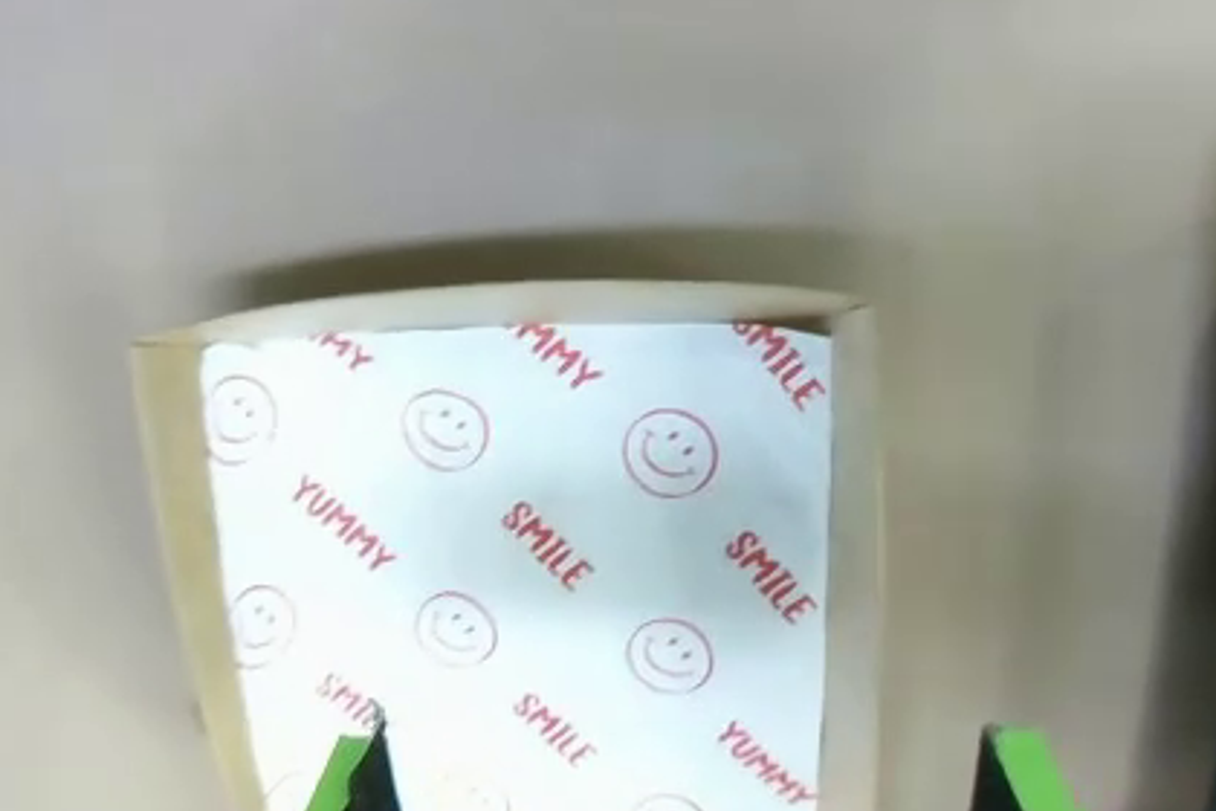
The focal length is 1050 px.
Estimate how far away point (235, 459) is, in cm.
19.6
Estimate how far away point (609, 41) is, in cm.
17.6
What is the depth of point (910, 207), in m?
0.18
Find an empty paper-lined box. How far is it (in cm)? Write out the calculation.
Pixel: (534, 592)
Opposite edges: (183, 638), (875, 638)
Size in pixels = 875 - 183 = 692 px
True size ≈ 13.8 cm
Depth = focal length * true size / size in pixels = 1050 * 13.8 / 692 = 20.9 cm
